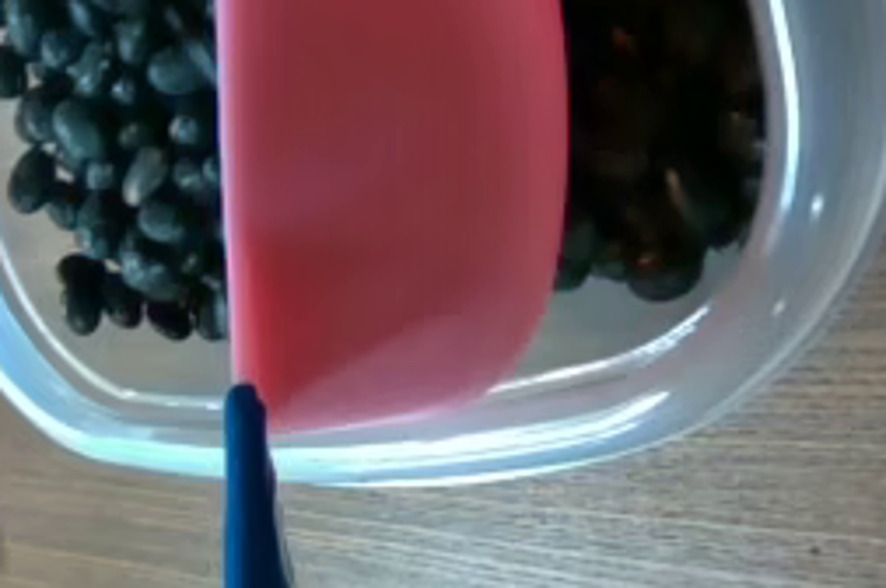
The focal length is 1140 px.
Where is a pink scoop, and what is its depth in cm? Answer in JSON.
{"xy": [386, 15], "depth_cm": 11.5}
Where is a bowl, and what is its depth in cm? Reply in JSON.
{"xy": [635, 365], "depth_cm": 11.9}
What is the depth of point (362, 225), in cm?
11.5
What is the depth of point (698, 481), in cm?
19.9
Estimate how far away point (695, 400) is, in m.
0.112
